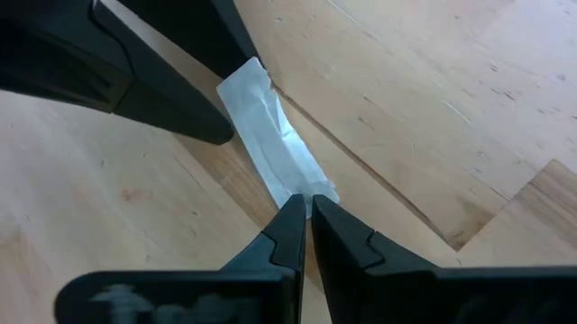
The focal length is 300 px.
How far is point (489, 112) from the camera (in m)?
0.09
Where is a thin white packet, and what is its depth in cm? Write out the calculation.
Position in the image: (291, 172)
Opposite edges: (233, 74), (311, 205)
Apparent size = √((311 - 233)² + (205 - 74)²) = 152 px
True size ≈ 5.4 cm
Distance from the camera = focal length · true size / apparent size = 300 · 5.4 / 152 = 10.7 cm
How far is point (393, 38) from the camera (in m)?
0.10
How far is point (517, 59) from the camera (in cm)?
9.0
